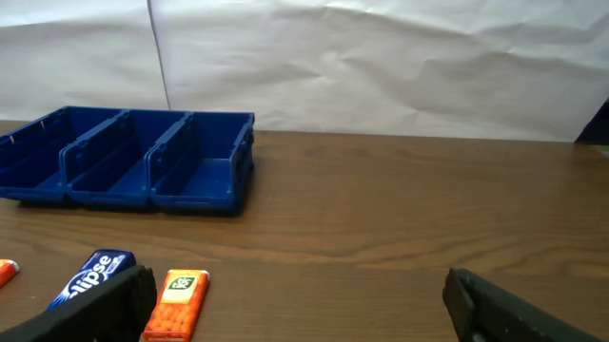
The gripper's remaining advance to be level with the blue tray @ 100,157 is 289mm.
Counting only the direction the gripper points, the blue packet @ 108,261 is ahead of the jaw tips by 136mm.
Measured sideways from the fingers, the position of the blue tray @ 100,157 is 271mm to the left.
To grasp the blue packet @ 108,261, the jaws have to slide left.
